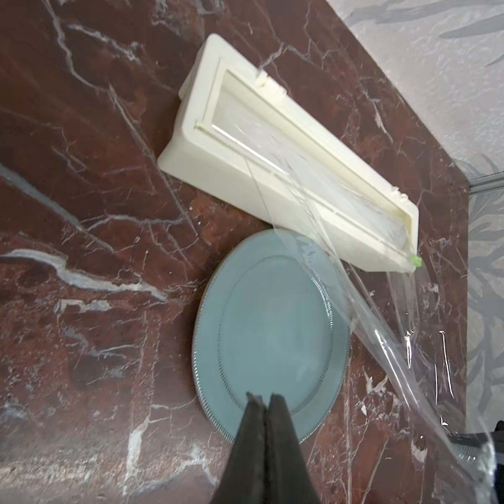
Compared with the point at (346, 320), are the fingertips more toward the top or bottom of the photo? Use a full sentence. The fingertips are closer to the bottom edge than the point at (346, 320).
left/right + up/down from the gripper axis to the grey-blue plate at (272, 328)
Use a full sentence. Move the gripper 7 mm to the right and 127 mm down.
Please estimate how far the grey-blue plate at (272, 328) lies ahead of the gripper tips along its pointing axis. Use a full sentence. Ignoring sideways offset, the grey-blue plate at (272, 328) is ahead of the fingertips along the gripper's axis by 183 mm.
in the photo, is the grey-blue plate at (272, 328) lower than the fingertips No.
